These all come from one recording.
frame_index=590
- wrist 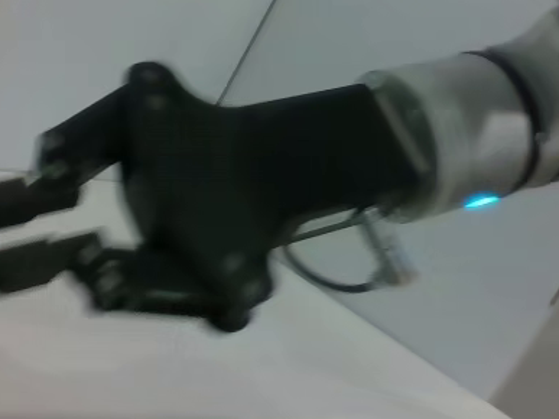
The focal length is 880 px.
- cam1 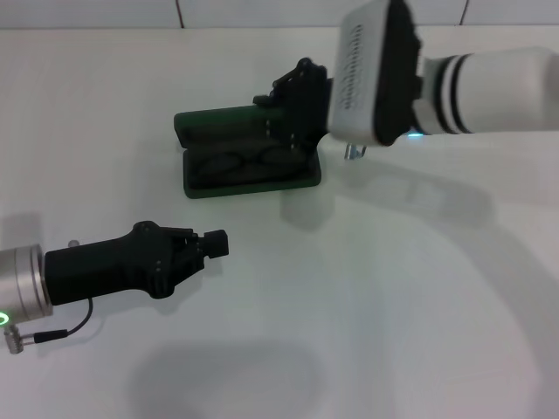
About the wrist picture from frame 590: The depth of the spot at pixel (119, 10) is 675 mm.
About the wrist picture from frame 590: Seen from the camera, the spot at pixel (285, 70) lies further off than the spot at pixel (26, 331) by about 433 mm.
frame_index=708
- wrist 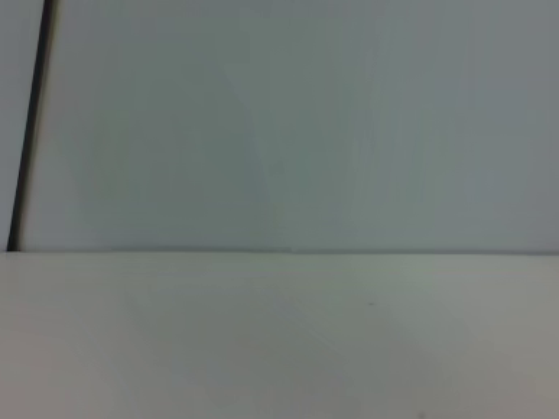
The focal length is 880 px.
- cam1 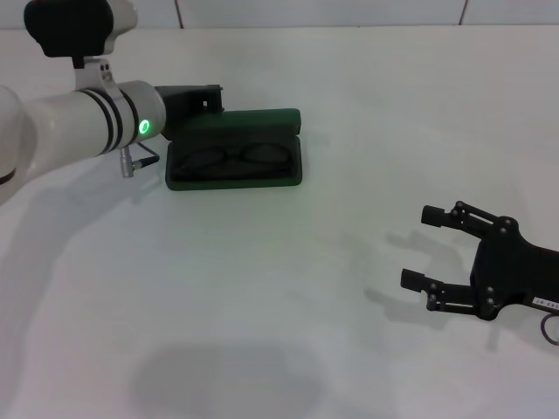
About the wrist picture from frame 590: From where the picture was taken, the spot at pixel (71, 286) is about 550 mm away.
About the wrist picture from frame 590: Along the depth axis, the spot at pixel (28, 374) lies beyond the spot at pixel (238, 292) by 138 mm.
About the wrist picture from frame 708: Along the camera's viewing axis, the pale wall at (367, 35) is 279 mm out.
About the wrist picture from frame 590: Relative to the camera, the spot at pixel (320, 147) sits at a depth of 317 mm.
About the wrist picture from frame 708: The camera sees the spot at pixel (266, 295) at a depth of 306 mm.
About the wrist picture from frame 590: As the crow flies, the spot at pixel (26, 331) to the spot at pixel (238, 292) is 217 mm.
